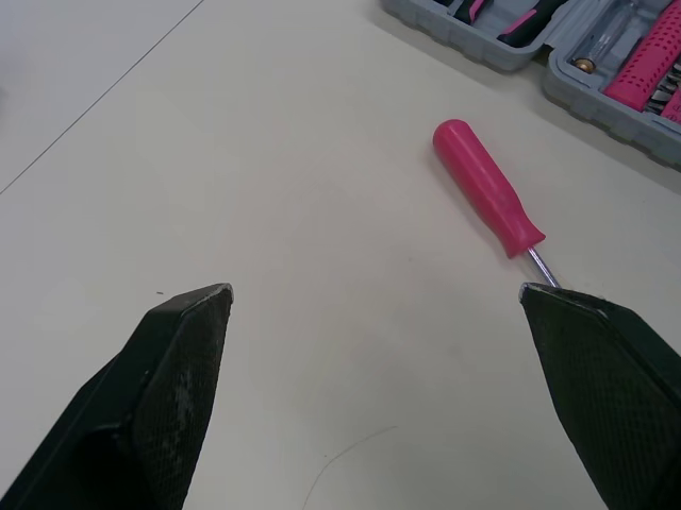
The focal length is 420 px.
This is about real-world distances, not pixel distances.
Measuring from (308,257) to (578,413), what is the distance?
0.174 meters

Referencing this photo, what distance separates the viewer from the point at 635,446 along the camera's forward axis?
0.063 m

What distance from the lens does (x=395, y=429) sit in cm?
20.4

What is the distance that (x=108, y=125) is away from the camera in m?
0.280

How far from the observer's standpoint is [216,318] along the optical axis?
0.293 ft

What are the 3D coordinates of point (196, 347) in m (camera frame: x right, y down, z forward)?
(-0.026, 0.017, 0.076)

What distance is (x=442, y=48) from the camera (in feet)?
0.897

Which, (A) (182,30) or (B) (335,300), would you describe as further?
(A) (182,30)

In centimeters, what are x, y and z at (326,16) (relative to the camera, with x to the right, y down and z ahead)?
(-1.1, -16.8, 28.9)

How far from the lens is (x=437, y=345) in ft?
0.708

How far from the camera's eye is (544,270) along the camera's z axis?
0.721ft

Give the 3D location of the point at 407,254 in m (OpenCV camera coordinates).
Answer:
(0.036, -0.001, 0.234)

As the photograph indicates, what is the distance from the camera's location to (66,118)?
0.933 feet

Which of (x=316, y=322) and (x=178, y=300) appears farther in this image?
(x=316, y=322)

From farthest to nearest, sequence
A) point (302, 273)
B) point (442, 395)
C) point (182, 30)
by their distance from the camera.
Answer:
point (182, 30), point (302, 273), point (442, 395)

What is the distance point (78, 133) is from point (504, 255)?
0.284m

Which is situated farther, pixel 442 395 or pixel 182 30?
pixel 182 30

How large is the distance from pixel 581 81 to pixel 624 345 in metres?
0.219

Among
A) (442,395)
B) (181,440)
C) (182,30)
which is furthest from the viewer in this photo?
(182,30)

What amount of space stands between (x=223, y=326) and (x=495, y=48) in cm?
23.7

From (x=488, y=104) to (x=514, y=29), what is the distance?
4.5 centimetres

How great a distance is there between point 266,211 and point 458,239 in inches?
4.40

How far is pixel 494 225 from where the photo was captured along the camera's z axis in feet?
0.739
